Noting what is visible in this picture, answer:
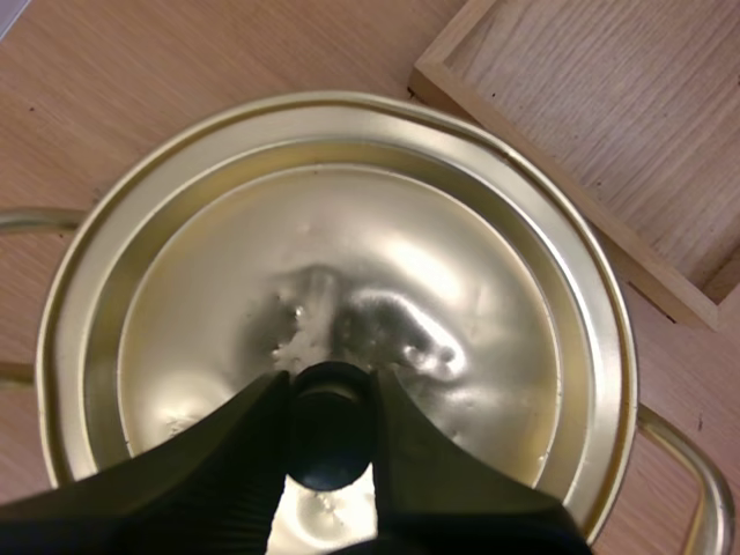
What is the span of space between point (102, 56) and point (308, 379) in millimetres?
173

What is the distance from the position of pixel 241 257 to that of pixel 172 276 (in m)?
0.022

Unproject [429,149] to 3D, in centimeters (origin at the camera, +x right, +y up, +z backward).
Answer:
(1.5, 3.3, -12.3)

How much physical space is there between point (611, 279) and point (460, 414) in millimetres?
58

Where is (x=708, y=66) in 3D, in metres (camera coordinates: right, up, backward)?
(0.138, 0.085, -0.186)

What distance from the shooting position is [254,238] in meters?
0.135

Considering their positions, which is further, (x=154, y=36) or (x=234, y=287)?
(x=154, y=36)

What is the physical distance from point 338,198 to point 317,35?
4.01 inches

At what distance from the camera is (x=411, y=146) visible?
12.3 cm

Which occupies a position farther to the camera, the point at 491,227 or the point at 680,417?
the point at 680,417

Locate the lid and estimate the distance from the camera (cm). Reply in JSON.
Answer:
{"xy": [346, 265], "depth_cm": 13.5}

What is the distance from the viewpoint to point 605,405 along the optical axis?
127 millimetres

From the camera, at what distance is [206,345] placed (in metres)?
0.138

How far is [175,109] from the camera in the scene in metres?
0.195

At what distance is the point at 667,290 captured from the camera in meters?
0.177

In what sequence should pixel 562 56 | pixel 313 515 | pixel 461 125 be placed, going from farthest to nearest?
pixel 562 56, pixel 313 515, pixel 461 125

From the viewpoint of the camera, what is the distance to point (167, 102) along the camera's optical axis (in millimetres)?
195

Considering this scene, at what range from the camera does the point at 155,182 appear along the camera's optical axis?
0.125 metres
